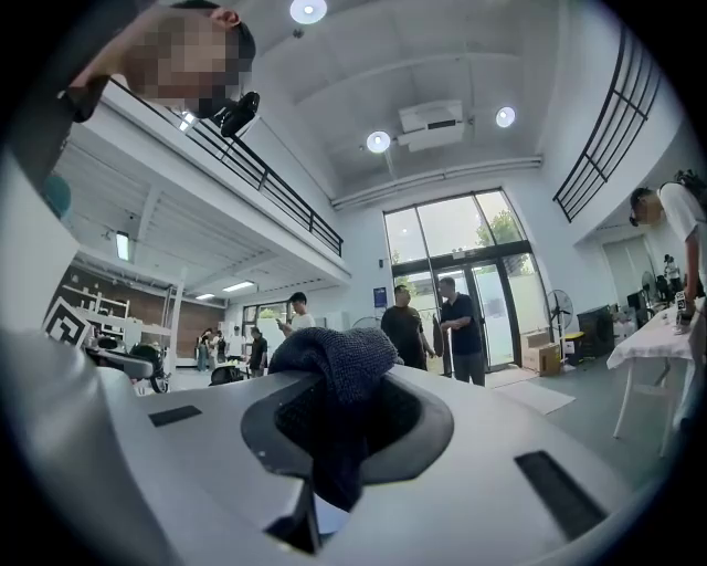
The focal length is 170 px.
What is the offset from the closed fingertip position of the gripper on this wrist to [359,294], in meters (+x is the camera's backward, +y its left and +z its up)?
(-3.739, -0.153, -0.332)

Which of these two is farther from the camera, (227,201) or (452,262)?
(452,262)

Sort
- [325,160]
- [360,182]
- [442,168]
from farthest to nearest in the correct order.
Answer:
[360,182]
[325,160]
[442,168]

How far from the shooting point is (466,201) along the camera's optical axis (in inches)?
145.64

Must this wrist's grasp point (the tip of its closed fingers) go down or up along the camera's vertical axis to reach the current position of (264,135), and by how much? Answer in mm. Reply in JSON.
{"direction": "up", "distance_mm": 2708}

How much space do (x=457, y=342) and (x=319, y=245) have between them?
2.505 m

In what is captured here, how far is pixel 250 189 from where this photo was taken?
159.8 cm

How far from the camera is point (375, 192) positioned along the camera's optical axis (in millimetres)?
4078

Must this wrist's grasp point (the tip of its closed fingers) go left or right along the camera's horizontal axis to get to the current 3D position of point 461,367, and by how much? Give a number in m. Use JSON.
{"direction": "right", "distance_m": 1.223}

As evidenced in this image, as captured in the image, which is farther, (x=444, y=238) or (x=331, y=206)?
(x=331, y=206)

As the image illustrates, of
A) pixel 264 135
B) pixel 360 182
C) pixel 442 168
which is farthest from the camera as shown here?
pixel 360 182

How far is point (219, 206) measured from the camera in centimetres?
132.6

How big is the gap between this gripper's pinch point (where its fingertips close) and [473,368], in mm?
2111

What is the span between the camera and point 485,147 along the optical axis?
126.07 inches

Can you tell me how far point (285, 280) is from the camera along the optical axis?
4.161 meters

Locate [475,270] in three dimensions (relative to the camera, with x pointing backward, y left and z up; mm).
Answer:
(-3240, -2745, 175)

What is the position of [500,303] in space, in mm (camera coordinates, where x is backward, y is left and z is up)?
(-2851, -3166, -544)

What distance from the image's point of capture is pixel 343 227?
457.9 cm

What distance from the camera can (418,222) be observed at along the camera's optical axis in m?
4.055

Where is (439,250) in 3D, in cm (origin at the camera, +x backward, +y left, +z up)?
(-367.6, -204.5, 66.1)

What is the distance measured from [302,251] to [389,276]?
2048mm

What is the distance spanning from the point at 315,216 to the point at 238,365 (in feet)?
11.915

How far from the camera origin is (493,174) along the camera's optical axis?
3.221 meters

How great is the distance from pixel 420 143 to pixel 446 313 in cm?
376.2

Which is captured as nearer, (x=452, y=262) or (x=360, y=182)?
(x=452, y=262)

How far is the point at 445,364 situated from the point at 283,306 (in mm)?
4656

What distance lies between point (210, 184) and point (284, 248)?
3.926ft
